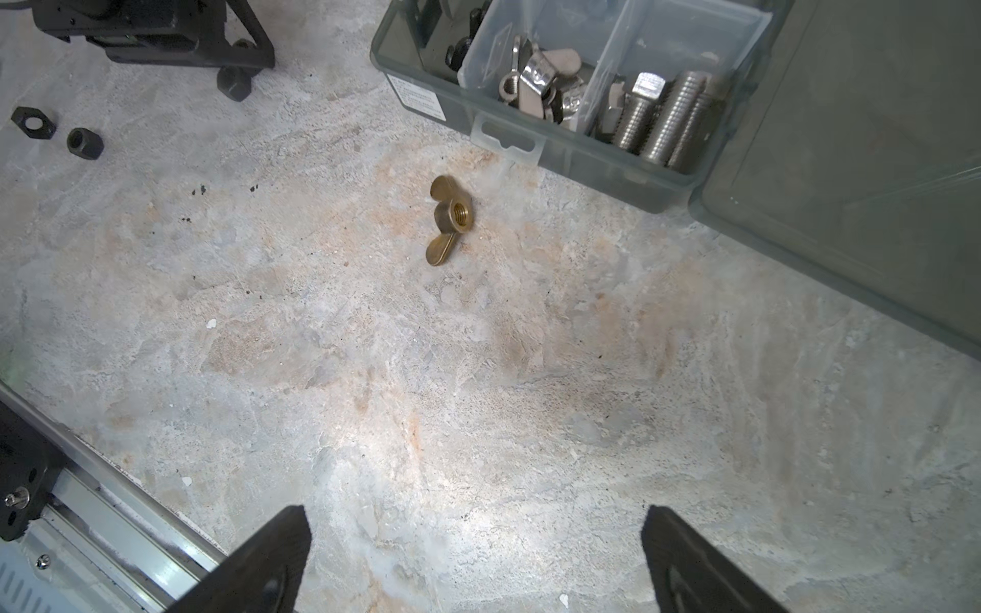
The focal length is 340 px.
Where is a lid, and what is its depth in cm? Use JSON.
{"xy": [843, 184], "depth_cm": 19.9}
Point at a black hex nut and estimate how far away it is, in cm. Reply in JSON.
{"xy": [83, 139], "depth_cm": 29.6}
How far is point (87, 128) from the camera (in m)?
0.313
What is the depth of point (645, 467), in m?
0.207
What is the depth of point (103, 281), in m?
0.295
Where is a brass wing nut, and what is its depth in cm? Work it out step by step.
Pixel: (454, 211)
Edge pixels: (435, 220), (472, 222)
Size in the image = √((472 − 435)² + (222 − 220)²) = 37 px
True size ≈ 2.5 cm
Distance from the camera = focal length × true size ÷ size in the image = 340 × 2.5 ÷ 37 = 23.0 cm
